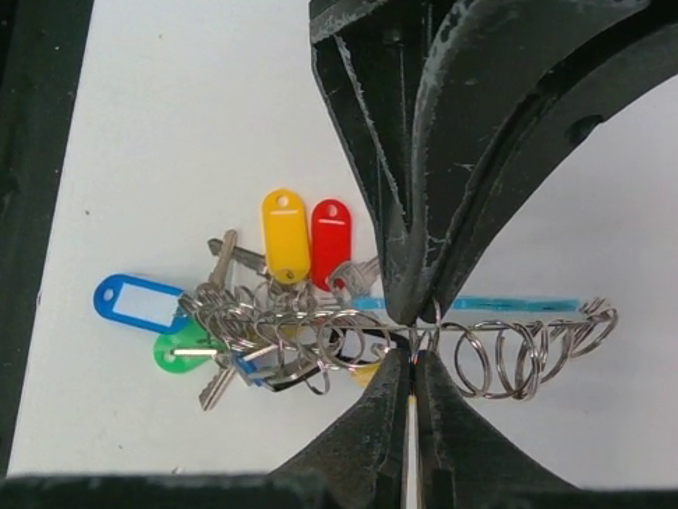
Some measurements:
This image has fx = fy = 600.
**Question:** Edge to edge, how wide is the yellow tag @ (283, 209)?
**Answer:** 2 centimeters

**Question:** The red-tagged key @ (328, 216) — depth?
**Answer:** 32 centimeters

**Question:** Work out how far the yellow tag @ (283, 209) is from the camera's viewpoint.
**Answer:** 31 centimeters

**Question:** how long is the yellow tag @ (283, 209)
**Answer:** 5 centimeters

